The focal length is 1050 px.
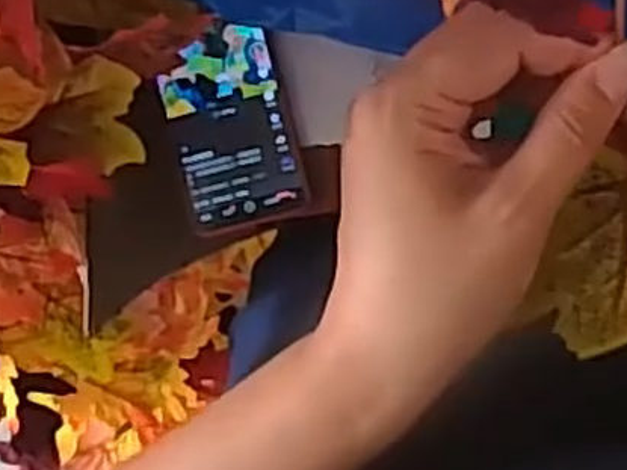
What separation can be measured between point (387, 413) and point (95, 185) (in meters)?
0.316

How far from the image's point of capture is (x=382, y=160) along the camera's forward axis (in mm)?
304

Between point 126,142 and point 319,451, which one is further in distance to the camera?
point 126,142

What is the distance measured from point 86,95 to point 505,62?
12.20 inches

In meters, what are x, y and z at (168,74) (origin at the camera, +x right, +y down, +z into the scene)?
(-0.091, -0.100, 0.659)

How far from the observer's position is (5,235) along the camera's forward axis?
23.87 inches

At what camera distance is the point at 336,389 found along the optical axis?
0.314 meters

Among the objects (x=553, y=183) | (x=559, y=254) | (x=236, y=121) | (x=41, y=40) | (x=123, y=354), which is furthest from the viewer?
(x=123, y=354)

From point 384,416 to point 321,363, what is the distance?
0.082ft

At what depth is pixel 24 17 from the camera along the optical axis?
1.762ft

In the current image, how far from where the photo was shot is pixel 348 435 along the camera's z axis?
1.042 feet

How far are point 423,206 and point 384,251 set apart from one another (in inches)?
0.72

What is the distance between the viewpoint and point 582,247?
34.5 centimetres

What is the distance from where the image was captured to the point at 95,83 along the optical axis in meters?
0.556

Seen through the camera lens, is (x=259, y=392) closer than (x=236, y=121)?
Yes

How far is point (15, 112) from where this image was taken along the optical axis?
1.441 ft

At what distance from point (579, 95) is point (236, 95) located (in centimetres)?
37.9

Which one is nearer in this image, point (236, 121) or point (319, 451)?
point (319, 451)

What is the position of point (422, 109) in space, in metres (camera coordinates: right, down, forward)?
(0.031, -0.036, 0.299)

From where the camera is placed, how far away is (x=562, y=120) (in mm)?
301

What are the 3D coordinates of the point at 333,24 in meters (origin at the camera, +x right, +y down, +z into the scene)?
(0.009, -0.091, 0.451)

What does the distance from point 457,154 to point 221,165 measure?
37.1cm

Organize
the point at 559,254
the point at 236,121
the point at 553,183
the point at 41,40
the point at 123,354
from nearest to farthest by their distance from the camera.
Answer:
the point at 553,183 < the point at 559,254 < the point at 41,40 < the point at 236,121 < the point at 123,354
